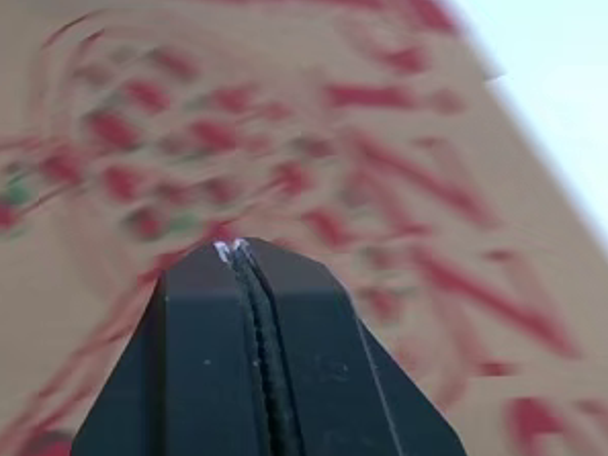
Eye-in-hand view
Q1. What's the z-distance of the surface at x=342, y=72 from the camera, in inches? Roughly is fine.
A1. about 8 inches

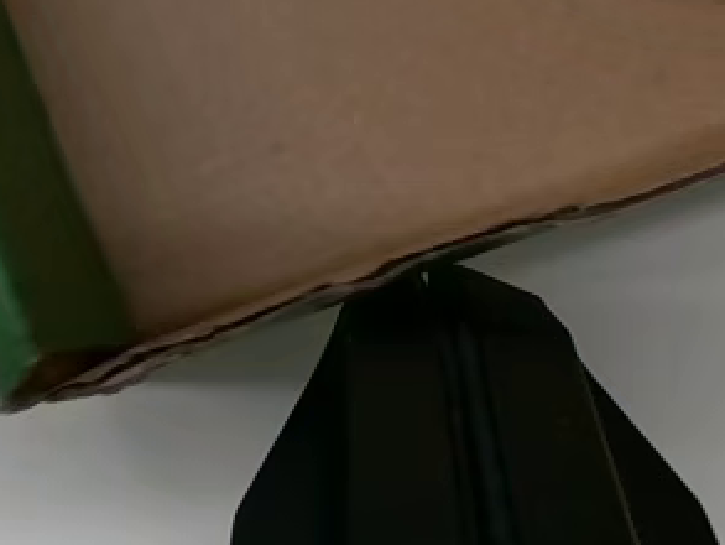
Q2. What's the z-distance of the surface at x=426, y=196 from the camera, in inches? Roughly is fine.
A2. about 5 inches

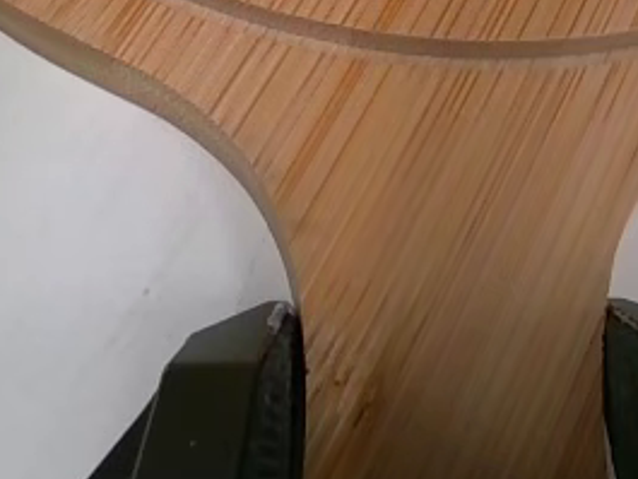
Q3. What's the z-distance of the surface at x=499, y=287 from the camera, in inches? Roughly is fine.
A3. about 4 inches

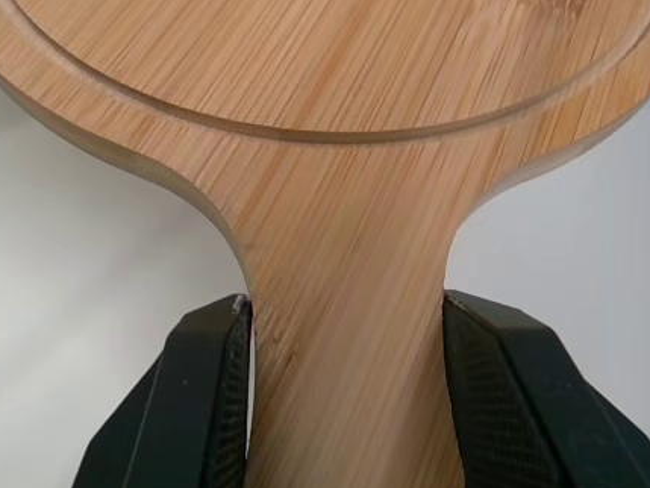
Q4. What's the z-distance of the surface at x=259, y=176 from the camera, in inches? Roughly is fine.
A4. about 4 inches

